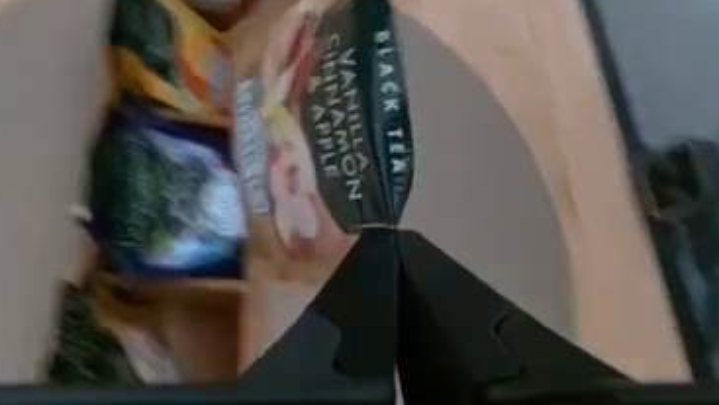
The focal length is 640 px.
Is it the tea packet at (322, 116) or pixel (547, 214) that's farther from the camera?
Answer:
Pixel (547, 214), I'd say.
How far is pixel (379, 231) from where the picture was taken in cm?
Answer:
About 10.4cm.
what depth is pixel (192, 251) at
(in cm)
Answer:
Maybe 25.9cm.
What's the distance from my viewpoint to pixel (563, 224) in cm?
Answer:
Somewhere near 41.5cm.
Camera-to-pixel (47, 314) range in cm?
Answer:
The depth is 28.4cm.
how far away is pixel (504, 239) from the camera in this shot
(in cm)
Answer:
I'd estimate 39.1cm.
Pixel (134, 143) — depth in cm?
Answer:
Maybe 25.2cm.
